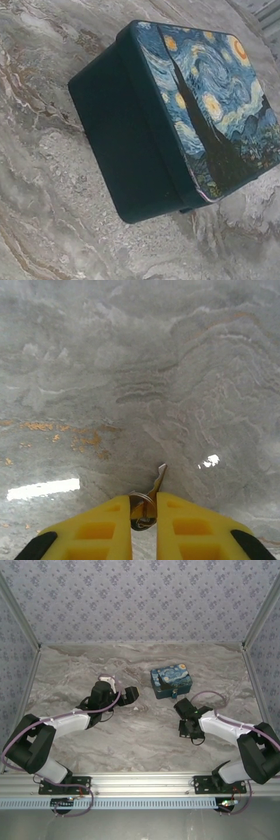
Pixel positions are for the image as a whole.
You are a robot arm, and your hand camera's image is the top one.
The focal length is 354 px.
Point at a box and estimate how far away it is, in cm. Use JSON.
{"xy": [187, 116], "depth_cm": 23.0}
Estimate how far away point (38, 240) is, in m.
0.21
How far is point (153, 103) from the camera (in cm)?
22.0
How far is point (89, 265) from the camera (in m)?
0.23
